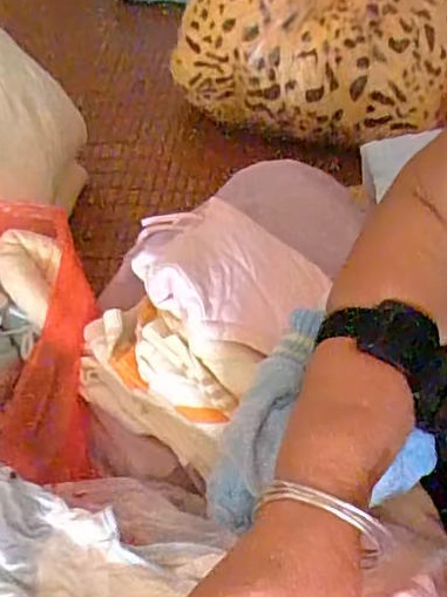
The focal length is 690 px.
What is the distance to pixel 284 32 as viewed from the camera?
0.83 metres

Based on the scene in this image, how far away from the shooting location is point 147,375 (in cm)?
48.3

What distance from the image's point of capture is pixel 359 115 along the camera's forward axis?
0.83 m

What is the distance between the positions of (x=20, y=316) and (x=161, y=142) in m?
0.42

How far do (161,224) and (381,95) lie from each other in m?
0.36

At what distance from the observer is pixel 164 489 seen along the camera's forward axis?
1.540ft

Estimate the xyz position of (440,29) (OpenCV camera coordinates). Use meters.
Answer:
(0.249, -0.304, 0.801)

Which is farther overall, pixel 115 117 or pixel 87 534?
pixel 115 117

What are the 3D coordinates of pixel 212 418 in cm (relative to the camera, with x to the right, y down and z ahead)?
(-0.7, 8.2, 46.5)

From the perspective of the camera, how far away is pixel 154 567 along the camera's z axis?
14.86 inches

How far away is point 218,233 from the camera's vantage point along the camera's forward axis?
0.52 metres

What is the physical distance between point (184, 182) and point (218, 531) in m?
0.56

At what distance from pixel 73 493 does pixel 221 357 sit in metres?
0.13

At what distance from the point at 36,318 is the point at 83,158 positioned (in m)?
0.36

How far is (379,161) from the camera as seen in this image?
639 millimetres

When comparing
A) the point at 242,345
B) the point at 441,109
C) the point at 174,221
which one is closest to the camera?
the point at 242,345

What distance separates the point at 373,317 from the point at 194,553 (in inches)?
6.67

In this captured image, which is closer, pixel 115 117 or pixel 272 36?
pixel 272 36

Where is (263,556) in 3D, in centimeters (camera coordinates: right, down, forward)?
(1.6, 10.6, 27.1)

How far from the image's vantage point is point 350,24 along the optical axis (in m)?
0.81

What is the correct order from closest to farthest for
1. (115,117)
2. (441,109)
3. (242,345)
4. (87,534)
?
(87,534) → (242,345) → (441,109) → (115,117)

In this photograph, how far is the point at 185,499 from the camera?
1.493ft

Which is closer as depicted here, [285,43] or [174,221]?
[174,221]
